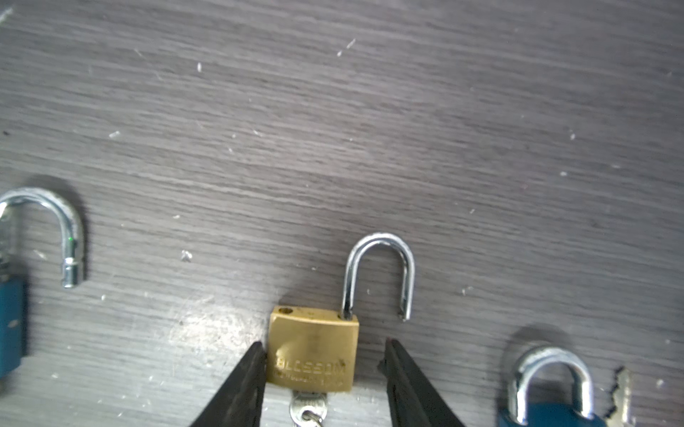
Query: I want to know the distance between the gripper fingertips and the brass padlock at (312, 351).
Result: about 0.6 centimetres
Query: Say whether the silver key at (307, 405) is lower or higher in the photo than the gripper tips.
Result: lower
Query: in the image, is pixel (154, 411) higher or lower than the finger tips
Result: lower
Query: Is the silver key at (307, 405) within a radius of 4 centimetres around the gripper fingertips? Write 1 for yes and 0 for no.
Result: 1
